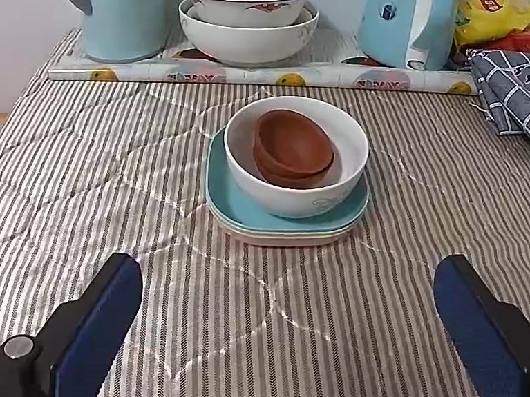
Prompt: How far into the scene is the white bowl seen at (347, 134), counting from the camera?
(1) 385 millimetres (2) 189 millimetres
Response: 1

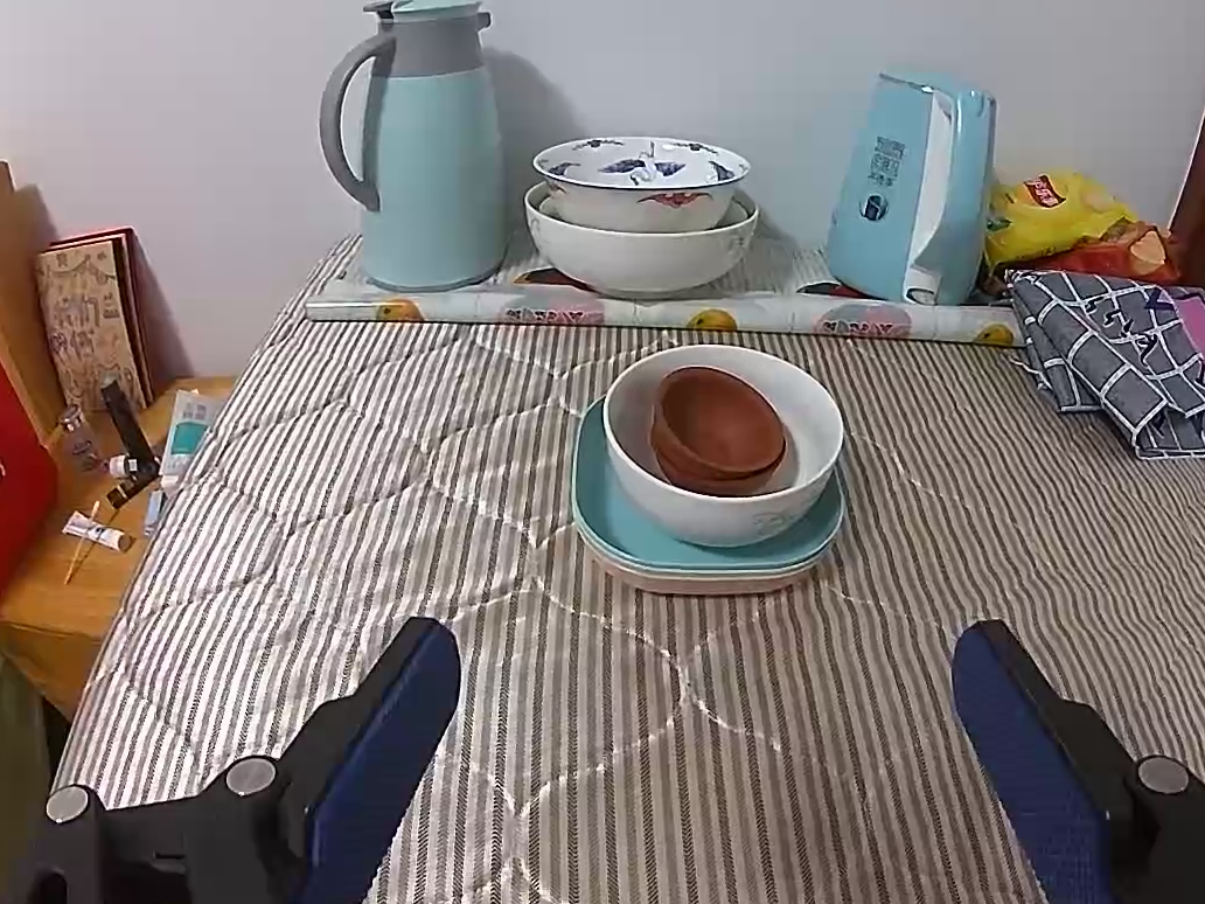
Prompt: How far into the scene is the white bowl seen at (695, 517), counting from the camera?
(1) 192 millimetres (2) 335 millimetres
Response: 2

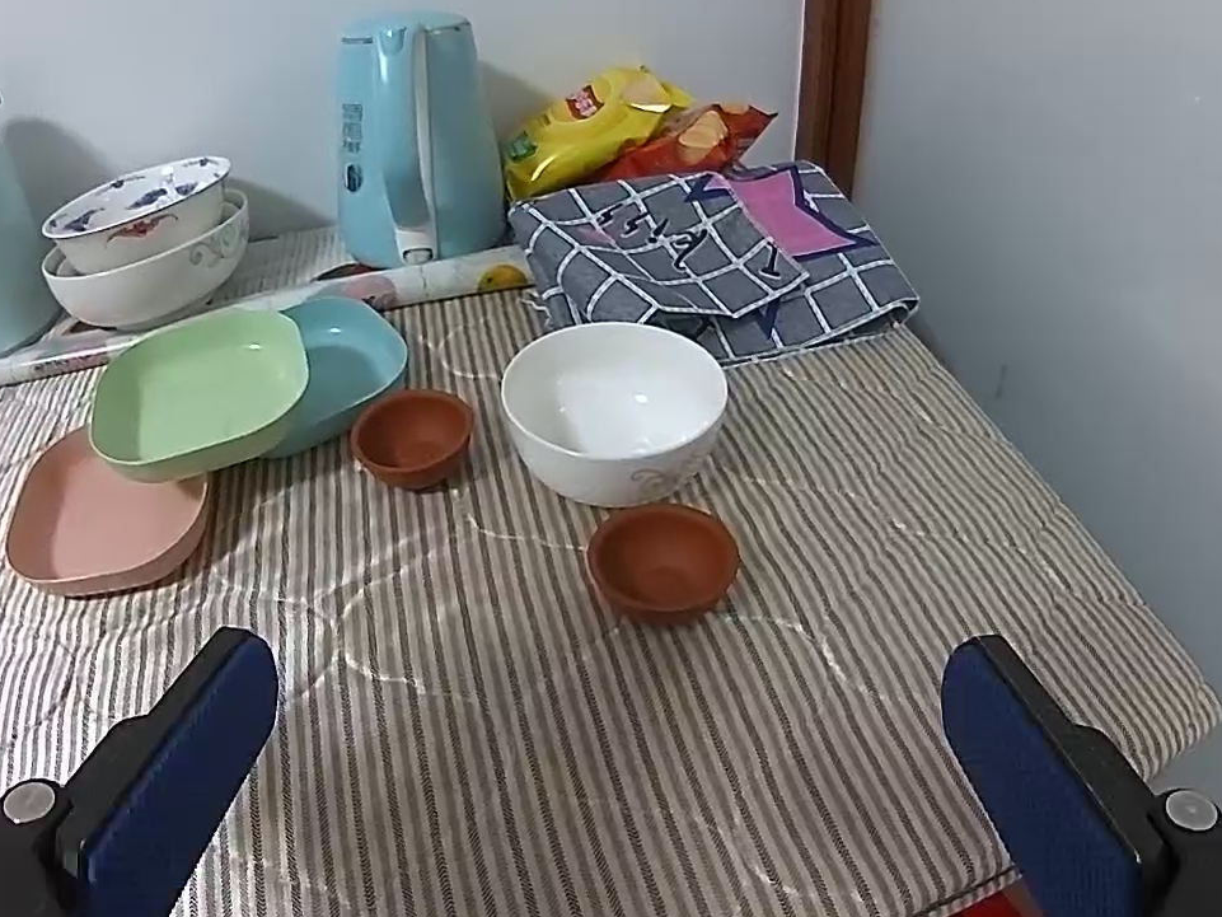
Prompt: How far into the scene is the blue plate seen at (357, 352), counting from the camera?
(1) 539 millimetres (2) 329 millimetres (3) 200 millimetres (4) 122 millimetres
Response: 1

